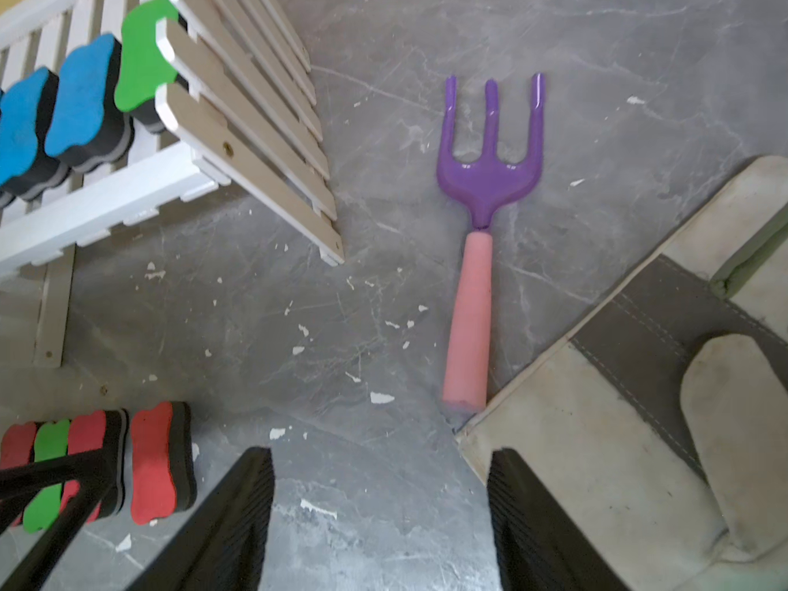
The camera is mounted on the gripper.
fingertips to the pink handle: 15 centimeters
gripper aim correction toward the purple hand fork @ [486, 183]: right by 8 centimeters, then up by 0 centimeters
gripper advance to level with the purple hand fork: 20 centimeters
